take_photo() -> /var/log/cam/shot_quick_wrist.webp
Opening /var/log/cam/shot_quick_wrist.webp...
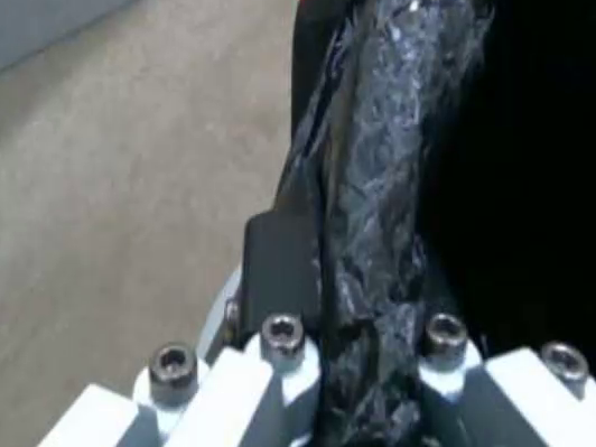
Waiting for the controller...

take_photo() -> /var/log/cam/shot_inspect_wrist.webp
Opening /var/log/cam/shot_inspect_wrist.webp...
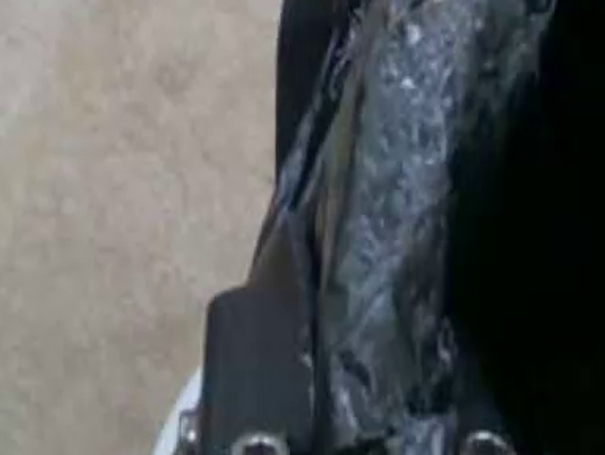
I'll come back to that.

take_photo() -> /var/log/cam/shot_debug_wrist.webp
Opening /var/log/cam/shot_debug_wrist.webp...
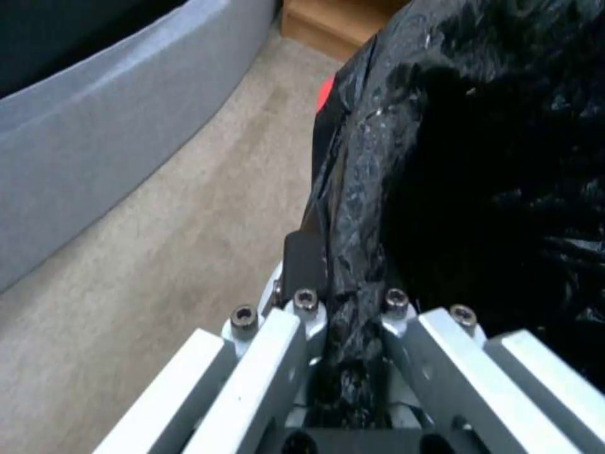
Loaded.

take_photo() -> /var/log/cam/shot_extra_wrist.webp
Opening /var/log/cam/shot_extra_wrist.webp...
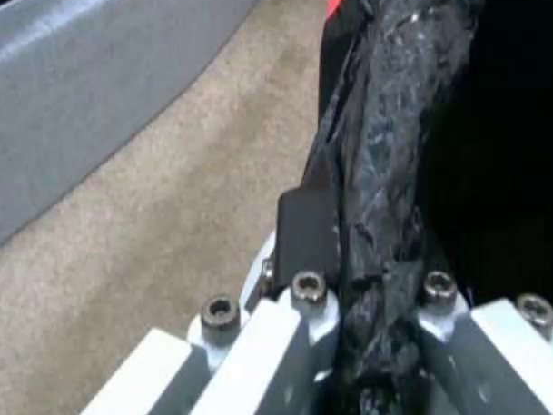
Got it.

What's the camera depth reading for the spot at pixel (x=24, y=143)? The depth is 47.6 centimeters.
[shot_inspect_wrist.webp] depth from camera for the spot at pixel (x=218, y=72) About 63.4 centimeters.
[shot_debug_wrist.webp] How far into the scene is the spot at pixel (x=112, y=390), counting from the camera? 41.3 centimeters, roughly.
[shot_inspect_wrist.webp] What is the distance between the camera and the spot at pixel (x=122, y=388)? The spot at pixel (x=122, y=388) sits about 48.7 centimeters away.
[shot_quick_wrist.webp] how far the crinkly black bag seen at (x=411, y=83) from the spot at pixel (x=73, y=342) They're about 43.1 centimeters apart.
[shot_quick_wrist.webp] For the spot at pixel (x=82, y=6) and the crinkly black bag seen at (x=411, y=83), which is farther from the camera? The spot at pixel (x=82, y=6) lies farther out.
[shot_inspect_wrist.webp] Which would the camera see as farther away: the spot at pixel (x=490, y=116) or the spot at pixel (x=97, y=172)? The farther one is the spot at pixel (x=97, y=172).
